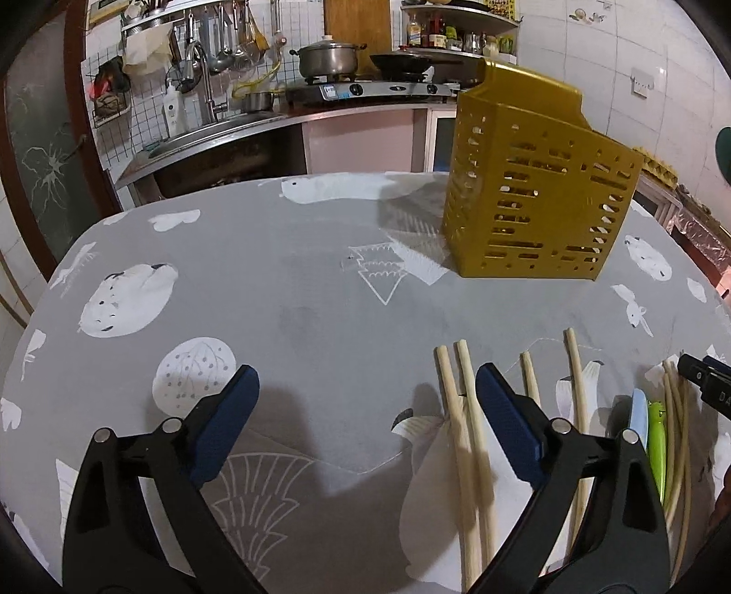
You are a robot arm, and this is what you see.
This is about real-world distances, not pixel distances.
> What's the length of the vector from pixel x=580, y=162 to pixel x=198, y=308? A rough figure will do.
approx. 11 inches
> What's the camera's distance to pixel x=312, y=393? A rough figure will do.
approx. 6 inches
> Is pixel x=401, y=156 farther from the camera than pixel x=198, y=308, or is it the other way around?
pixel x=401, y=156
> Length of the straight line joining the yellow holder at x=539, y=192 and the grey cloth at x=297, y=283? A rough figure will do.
approx. 7 inches
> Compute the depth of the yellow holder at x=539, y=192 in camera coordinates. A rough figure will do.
approx. 6 inches
